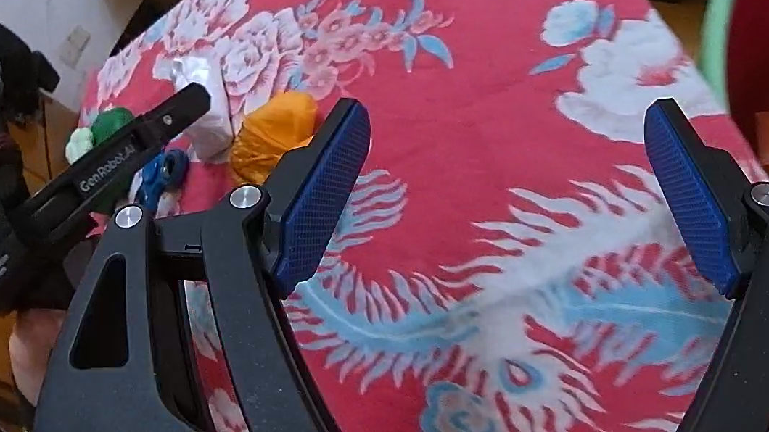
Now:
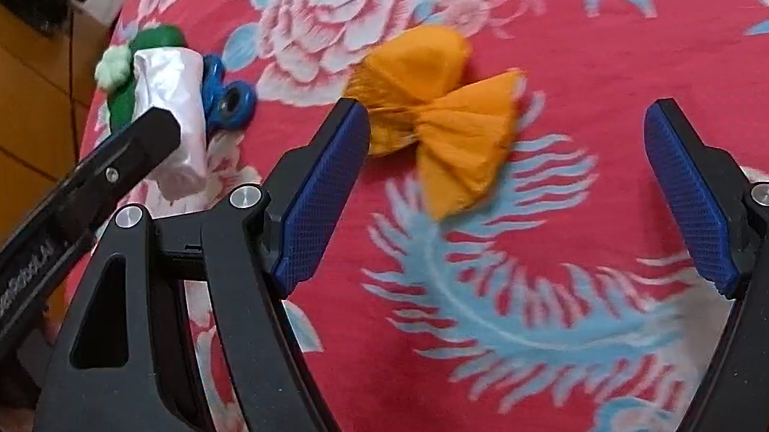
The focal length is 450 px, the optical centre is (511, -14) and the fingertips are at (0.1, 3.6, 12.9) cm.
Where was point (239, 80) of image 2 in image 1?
[175, 148]
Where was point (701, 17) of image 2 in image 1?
[492, 62]
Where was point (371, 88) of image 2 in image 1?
[248, 143]
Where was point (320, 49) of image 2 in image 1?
[228, 117]
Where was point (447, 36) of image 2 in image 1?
[298, 99]
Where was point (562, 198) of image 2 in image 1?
[384, 219]
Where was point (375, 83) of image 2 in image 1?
[250, 139]
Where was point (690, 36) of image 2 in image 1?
[481, 80]
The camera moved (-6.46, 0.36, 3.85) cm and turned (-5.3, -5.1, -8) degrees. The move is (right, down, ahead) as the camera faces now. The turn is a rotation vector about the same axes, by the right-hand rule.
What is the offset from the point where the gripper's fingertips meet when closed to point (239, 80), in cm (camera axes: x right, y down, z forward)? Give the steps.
Same point in image 1: (175, 148)
Lens distortion: too large to triangulate
Depth by eye ≈ 20.7 cm
Right of the camera ≈ -14.7 cm
Down from the camera ≈ 5.0 cm
Offset = (right, down, depth) - fingertips = (-14.7, 5.0, 20.7) - (0.1, 3.6, 12.9) = (-14.8, 1.4, 7.8) cm
Would closing now pinch that exact spot? no
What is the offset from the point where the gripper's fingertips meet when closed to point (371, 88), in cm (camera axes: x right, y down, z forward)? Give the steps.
Same point in image 1: (248, 143)
Lens distortion: too large to triangulate
Depth by eye ≈ 15.2 cm
Right of the camera ≈ -5.0 cm
Down from the camera ≈ 3.6 cm
Offset = (right, down, depth) - fingertips = (-5.0, 3.6, 15.2) - (0.1, 3.6, 12.9) = (-5.1, 0.0, 2.3) cm
Would closing now pinch that exact spot? no
